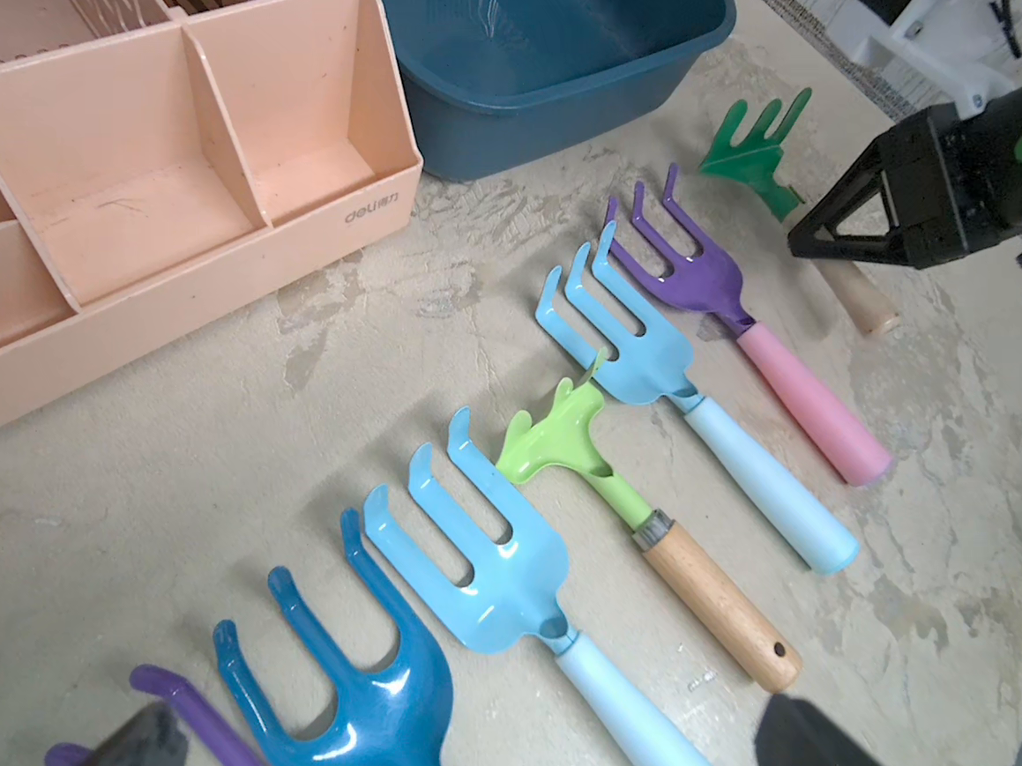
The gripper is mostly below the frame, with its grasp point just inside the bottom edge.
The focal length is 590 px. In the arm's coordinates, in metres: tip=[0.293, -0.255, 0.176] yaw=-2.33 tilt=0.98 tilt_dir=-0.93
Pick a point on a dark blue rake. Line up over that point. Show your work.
Dark blue rake: pixel (357, 708)
Where the gripper would land: (384, 732)
Error right in the image ≈ -0.010 m
Error up in the image ≈ 0.008 m
Image right, in the arm's axes = (cos(yaw), sin(yaw)) = (cos(-2.33), sin(-2.33)) = (-0.688, -0.725)
Image up, in the arm's axes = (-sin(yaw), cos(yaw)) = (0.725, -0.688)
Move = error right * image right + error up * image up = -0.010 * (-0.688, -0.725) + 0.008 * (0.725, -0.688) = (0.013, 0.002) m
Goal = tip + move = (0.293, -0.255) + (0.013, 0.002) = (0.306, -0.253) m
Length of the move = sqrt(0.013^2 + 0.002^2) = 0.013 m
Lined up before the move (within 0.02 m)? 0.013 < 0.02, so yes
